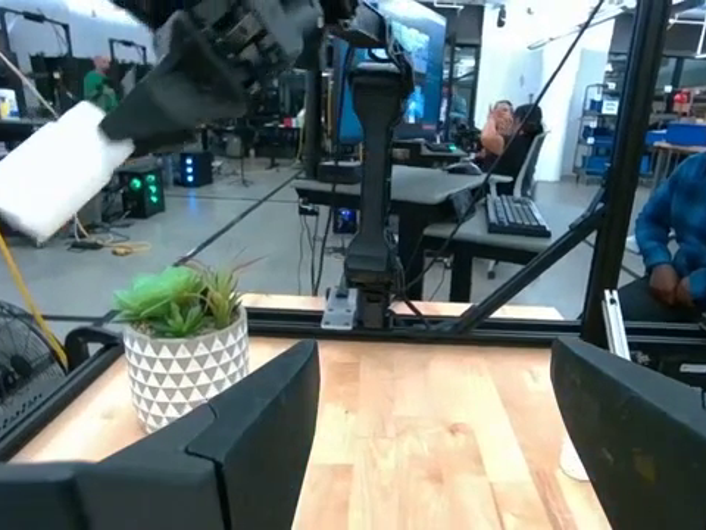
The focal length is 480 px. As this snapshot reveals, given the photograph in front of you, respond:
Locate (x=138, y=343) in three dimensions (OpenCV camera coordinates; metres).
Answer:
(-0.222, 0.082, 0.511)

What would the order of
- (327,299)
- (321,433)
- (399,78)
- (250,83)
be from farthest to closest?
(327,299)
(399,78)
(321,433)
(250,83)

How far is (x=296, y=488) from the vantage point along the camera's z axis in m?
0.09

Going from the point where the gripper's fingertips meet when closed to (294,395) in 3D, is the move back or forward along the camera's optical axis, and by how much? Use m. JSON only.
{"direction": "back", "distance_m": 0.022}

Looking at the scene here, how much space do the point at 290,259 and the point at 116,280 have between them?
1.21 metres

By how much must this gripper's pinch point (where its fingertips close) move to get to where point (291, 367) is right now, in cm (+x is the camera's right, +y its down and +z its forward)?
(-3.0, -0.1, -1.7)

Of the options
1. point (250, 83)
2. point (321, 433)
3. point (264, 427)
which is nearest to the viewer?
point (264, 427)

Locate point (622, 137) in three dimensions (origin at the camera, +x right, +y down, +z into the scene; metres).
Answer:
(0.396, -0.187, 0.670)

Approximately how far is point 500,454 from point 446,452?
0.204 feet

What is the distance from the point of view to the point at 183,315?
0.53 meters

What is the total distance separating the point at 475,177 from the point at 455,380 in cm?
121.0

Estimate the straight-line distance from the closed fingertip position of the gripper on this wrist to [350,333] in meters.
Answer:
0.69

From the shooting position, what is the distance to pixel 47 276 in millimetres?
3532

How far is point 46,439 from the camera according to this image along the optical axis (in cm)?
54.0

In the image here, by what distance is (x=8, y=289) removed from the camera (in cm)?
326.9

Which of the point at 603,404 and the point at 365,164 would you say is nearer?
the point at 603,404

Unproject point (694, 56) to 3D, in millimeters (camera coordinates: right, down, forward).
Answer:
(3447, -2104, 4539)

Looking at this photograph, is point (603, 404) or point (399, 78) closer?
point (603, 404)

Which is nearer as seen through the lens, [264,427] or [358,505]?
[264,427]

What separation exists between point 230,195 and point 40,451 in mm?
4907

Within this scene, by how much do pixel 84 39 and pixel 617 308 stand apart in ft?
17.99

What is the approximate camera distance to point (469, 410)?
0.61 metres

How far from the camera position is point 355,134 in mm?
1441

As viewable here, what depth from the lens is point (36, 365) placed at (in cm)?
169.9

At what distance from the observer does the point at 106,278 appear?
3.48m

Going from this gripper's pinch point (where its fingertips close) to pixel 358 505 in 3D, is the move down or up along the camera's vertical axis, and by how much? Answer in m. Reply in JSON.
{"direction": "down", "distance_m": 0.211}

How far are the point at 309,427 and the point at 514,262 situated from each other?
3.811 feet
